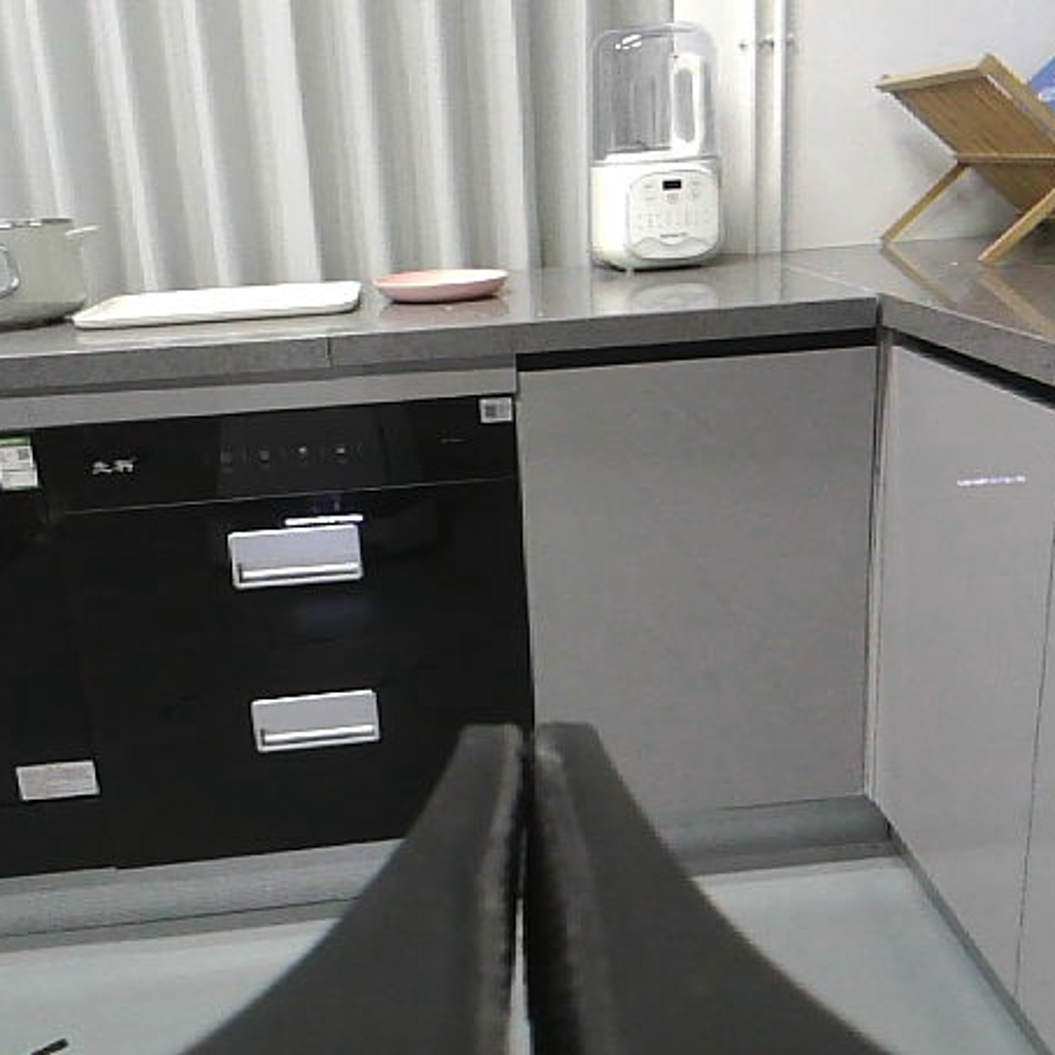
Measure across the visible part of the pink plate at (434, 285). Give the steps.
Actual span ≈ 18.4 cm
Opposite edges: (375, 285), (500, 285)
Span in the image = 500 − 375 = 125 px
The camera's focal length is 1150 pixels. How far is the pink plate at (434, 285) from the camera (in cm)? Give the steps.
Distance = focal length × actual span / span in the image = 1150 × 18.4 / 125 = 169.3 cm
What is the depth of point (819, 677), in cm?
162.4
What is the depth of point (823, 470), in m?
1.52
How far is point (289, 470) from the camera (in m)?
1.46
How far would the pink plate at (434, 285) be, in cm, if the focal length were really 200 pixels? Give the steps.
Distance = focal length × actual span / span in the image = 200 × 18.4 / 125 = 29.4 cm
